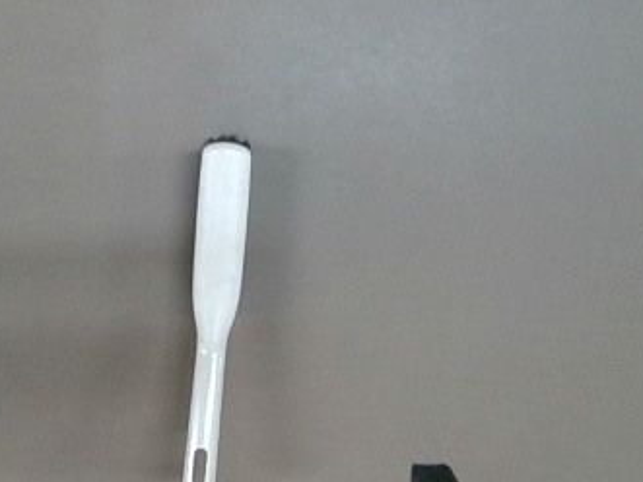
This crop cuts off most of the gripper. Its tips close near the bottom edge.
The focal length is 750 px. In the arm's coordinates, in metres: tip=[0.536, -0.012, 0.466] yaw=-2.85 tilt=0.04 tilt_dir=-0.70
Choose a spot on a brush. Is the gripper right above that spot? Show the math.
Brush: at (218, 240)
Going straight down, the gripper lands at: (233, 239)
Error right in the picture ≈ -0.012 m
Error up in the picture ≈ -0.001 m
Picture right, in the arm's axes = (cos(yaw), sin(yaw)) = (cos(-2.85), sin(-2.85)) = (-0.958, -0.287)
Picture up, in the arm's axes = (-sin(yaw), cos(yaw)) = (0.287, -0.958)
Move = error right · picture right + error up · picture up = -0.012 · (-0.958, -0.287) + (-0.001) · (0.287, -0.958) = (0.011, 0.004) m
New position = tip + move = (0.536, -0.012) + (0.011, 0.004) = (0.547, -0.008) m
Length of the move = √(0.011² + 0.004²) = 0.012 m
Lined up (within 0.02 m)? 0.012 < 0.02, so yes
